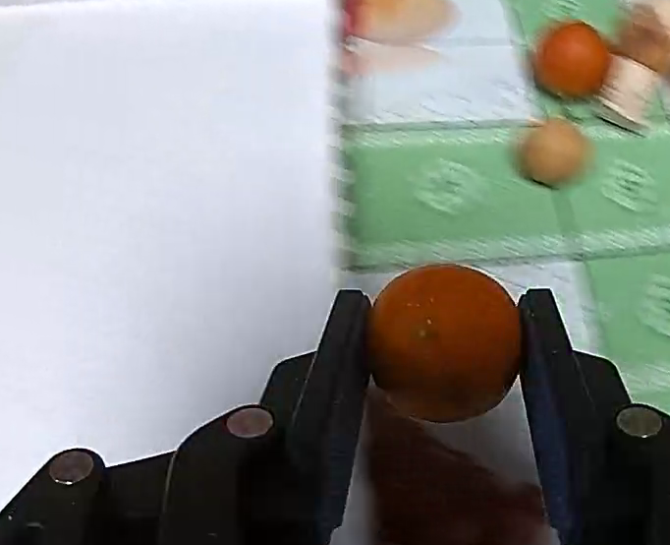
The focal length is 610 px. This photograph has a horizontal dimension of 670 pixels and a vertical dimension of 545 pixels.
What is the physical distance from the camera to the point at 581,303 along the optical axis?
7.12 inches

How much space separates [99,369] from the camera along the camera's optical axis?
178mm

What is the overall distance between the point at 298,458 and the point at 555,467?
36 millimetres

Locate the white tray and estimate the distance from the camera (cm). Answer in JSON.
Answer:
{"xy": [79, 136], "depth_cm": 22.0}

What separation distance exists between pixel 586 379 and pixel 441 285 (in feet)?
0.110

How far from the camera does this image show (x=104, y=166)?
0.698 feet

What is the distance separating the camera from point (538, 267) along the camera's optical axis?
0.618 feet

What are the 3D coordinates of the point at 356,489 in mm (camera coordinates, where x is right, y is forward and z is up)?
(4, 162, -61)

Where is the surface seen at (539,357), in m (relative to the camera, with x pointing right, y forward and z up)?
(0.034, 0.097, -0.015)

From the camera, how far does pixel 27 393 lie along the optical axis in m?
0.174

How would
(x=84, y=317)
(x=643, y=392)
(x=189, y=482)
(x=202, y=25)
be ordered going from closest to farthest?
1. (x=189, y=482)
2. (x=643, y=392)
3. (x=84, y=317)
4. (x=202, y=25)

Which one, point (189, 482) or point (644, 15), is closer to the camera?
point (189, 482)

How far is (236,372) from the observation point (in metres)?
0.177

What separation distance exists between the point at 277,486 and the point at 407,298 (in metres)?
0.047

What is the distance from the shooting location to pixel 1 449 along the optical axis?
165 millimetres

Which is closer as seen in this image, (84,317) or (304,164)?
(84,317)

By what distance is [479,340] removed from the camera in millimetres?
106

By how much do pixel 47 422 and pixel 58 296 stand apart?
43 millimetres
